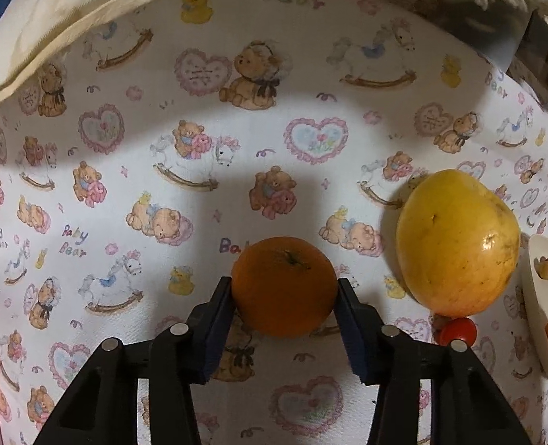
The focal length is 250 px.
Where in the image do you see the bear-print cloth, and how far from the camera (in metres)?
(164,134), 0.123 metres

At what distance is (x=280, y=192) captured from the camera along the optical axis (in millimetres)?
154

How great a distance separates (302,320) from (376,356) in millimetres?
39

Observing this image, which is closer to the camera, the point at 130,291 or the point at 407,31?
the point at 407,31

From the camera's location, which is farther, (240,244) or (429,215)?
(240,244)

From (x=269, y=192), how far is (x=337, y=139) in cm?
5.4

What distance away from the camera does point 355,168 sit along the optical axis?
146 mm

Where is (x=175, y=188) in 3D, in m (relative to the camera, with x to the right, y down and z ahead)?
(-0.063, -0.021, 0.146)

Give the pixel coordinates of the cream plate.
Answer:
(538, 300)

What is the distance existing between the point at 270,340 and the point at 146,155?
0.127 meters

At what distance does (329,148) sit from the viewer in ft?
0.444

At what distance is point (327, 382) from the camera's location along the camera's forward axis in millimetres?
102

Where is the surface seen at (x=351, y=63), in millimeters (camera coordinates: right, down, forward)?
(36, -76, 94)

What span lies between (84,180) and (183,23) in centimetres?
12.2

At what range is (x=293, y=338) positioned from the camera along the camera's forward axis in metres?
0.117

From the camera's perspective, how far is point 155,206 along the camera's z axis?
149 millimetres

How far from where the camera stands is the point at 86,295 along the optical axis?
0.112m

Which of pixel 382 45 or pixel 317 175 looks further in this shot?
pixel 317 175

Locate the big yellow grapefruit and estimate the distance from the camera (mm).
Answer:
(456, 243), 95 mm

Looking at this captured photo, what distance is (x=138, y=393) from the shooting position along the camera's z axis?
0.284ft

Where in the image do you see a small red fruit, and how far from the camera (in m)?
[458,330], 0.106 m
